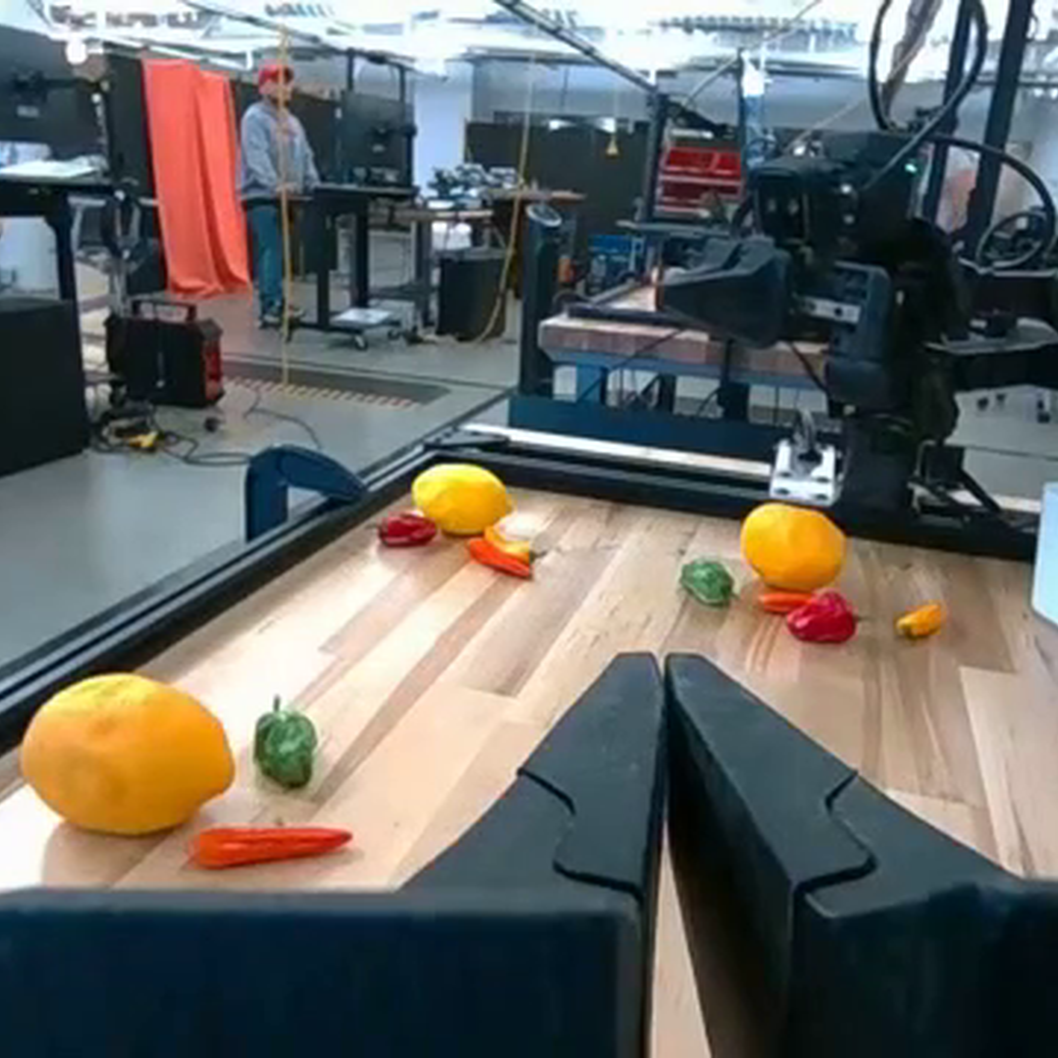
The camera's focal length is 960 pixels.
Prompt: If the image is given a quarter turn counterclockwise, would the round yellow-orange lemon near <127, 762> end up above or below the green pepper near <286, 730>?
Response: below

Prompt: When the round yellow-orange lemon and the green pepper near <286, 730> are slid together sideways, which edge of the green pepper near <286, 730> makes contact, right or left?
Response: left

